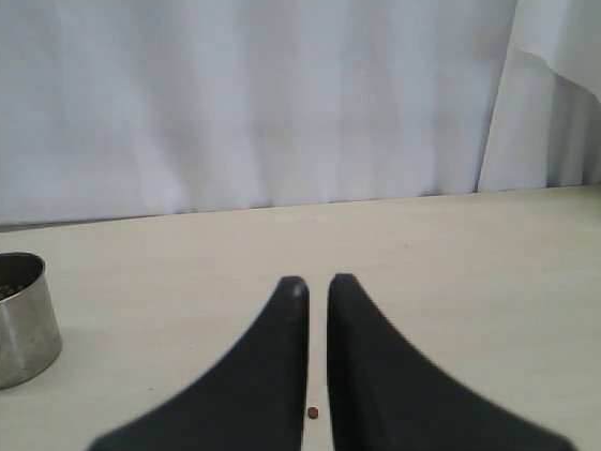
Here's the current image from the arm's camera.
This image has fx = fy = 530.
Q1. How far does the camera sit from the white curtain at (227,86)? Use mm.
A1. Roughly 623 millimetres

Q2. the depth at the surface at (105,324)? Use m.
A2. Roughly 0.490 metres

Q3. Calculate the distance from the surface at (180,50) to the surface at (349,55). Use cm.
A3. Roughly 19.8 centimetres

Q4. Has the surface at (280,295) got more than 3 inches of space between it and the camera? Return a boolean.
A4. True

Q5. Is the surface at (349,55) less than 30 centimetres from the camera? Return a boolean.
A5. False

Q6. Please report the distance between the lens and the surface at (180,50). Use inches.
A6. Roughly 23.6 inches

